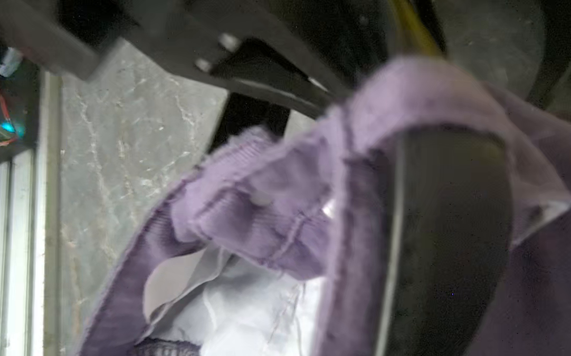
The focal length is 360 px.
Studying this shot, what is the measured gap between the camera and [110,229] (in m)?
0.26

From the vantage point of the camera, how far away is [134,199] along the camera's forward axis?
0.26 meters

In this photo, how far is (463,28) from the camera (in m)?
0.18

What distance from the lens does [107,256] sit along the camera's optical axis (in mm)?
258

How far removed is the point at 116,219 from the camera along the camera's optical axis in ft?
0.86

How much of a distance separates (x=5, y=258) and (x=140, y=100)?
15.8 cm

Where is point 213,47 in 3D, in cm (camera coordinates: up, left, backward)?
(3.2, 1.8, -10.0)

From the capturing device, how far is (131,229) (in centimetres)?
25.4

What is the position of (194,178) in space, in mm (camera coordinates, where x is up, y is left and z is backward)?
(0, 28, -120)

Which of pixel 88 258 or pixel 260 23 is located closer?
pixel 260 23

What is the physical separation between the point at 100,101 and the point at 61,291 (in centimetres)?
13.6

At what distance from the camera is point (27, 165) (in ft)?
1.06

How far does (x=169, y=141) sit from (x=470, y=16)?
0.660 feet

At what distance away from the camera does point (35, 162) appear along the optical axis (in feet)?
1.05

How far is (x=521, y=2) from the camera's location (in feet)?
0.56

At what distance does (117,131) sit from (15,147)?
0.373 feet

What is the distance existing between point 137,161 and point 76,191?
0.06m

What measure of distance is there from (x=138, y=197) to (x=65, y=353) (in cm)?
10.7

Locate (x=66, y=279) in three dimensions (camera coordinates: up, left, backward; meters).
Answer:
(-0.068, 0.151, -0.271)
